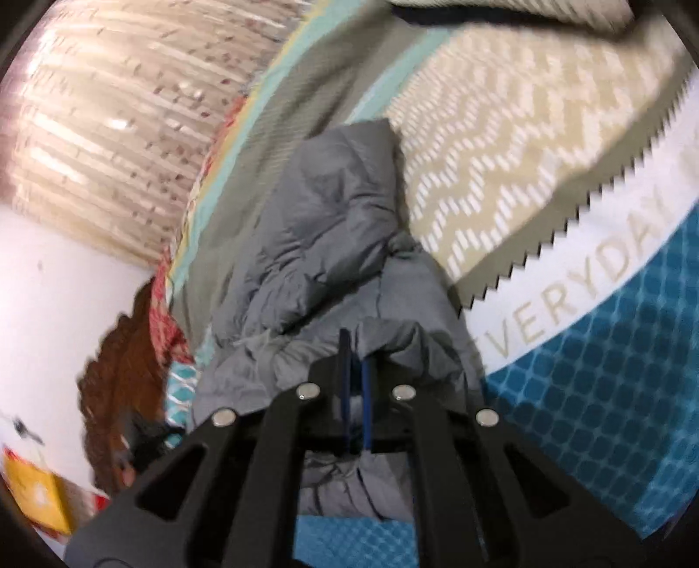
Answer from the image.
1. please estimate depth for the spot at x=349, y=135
212 mm
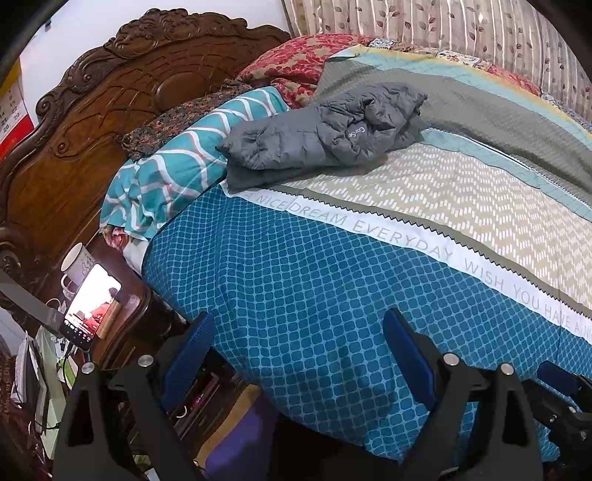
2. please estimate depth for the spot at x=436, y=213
290 mm
